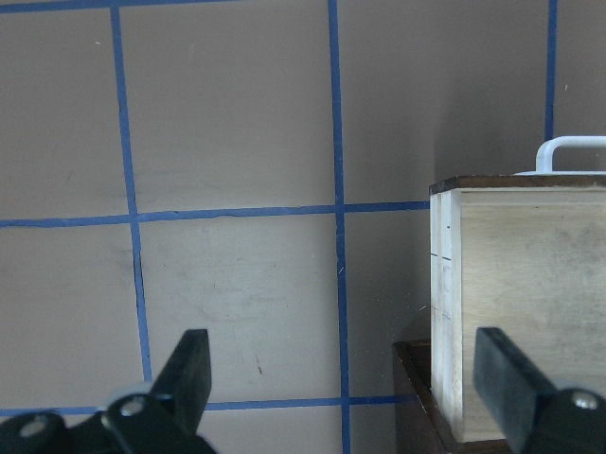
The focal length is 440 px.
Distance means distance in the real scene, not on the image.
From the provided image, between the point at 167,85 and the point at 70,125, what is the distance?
11.9cm

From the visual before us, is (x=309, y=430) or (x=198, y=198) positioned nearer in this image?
(x=198, y=198)

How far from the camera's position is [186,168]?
50.7cm

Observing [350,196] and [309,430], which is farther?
[309,430]

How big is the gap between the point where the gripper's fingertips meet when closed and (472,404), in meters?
0.293

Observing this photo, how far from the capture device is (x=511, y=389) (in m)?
0.115

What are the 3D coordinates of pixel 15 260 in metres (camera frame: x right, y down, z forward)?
(-0.347, 0.041, 0.519)

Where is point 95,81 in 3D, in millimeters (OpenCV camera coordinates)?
(-241, -161, 495)

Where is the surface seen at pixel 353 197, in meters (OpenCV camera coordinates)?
(0.050, -0.033, 0.511)

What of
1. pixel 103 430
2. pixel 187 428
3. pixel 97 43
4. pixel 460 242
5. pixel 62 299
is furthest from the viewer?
pixel 62 299

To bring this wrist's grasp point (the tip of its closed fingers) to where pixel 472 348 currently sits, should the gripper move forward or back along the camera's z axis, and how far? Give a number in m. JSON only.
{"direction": "forward", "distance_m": 0.244}

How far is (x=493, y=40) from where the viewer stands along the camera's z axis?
490mm

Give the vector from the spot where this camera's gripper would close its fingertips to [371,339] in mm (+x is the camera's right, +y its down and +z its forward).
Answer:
(62, 97, 372)

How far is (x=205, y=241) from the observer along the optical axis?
1.696 ft

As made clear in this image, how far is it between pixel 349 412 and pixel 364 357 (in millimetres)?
72

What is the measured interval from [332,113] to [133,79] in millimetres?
225

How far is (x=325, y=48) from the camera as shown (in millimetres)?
491

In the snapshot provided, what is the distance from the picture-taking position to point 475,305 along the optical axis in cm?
40.4

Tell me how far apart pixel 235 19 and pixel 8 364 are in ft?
1.609

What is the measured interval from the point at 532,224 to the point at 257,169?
0.290 meters

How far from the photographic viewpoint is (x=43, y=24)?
0.487 m

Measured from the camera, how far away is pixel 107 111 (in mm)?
499

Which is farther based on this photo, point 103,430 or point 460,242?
point 460,242

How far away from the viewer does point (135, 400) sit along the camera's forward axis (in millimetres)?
100

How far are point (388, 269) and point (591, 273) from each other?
20.3 centimetres

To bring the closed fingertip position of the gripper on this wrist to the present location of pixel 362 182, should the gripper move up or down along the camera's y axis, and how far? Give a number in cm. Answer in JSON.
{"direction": "up", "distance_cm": 8.9}

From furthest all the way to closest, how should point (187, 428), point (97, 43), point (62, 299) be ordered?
point (62, 299), point (97, 43), point (187, 428)
